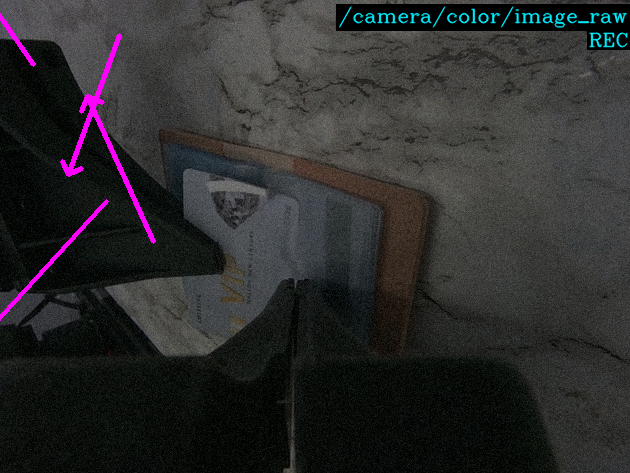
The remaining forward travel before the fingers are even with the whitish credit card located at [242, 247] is 2.2 cm.
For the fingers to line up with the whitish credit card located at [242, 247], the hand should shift 2.6 cm to the left.
